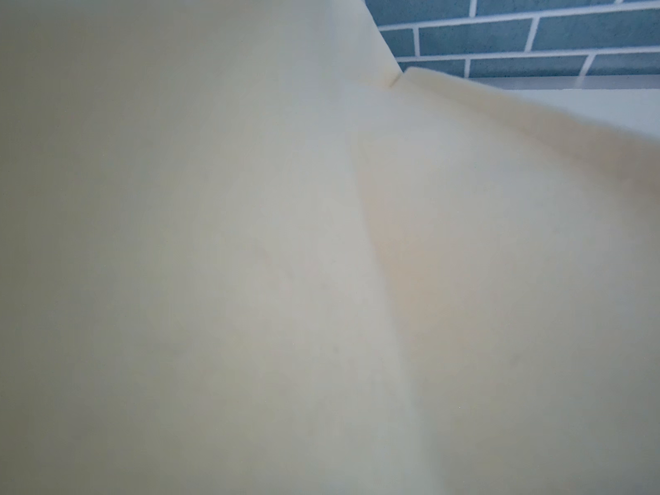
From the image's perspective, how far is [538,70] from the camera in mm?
321

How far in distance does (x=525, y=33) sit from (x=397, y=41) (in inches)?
5.45

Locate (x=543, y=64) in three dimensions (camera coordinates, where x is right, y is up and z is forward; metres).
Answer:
(0.242, 0.193, 0.316)

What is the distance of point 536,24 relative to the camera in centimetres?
29.1

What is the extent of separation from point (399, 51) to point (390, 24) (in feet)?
0.108

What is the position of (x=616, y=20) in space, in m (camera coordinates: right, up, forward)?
(0.276, 0.204, 0.268)

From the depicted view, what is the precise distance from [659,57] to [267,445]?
0.468 metres

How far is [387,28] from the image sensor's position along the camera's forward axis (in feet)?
1.131

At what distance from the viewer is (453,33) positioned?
0.323 metres

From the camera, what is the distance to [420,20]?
323 mm

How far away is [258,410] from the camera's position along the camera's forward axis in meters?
0.098

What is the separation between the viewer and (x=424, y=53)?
354 millimetres

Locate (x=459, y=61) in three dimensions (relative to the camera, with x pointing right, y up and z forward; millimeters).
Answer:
(161, 214, 346)

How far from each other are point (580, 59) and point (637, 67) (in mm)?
52

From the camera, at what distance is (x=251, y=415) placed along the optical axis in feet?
0.314
